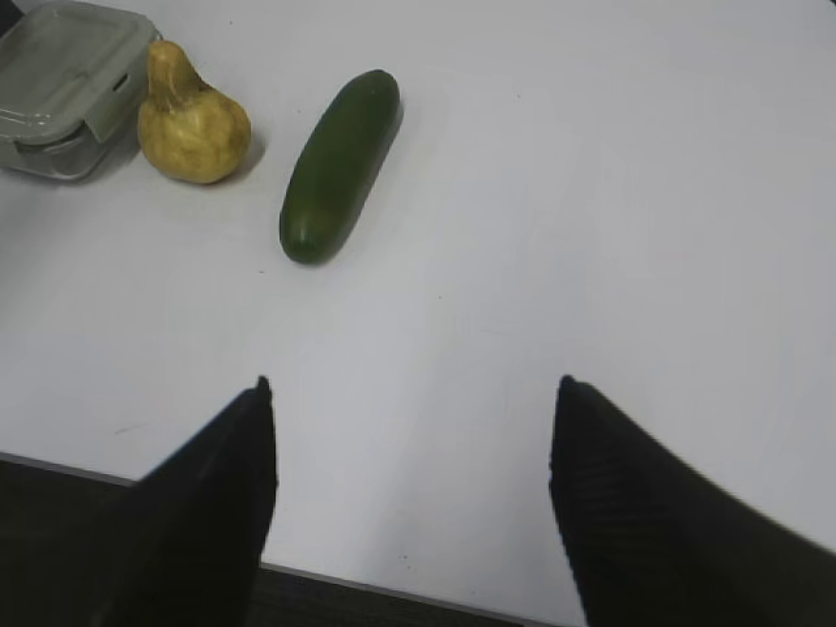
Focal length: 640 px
Hey, is the cucumber near [337, 165] within 60 cm of your fingertips right now?
yes
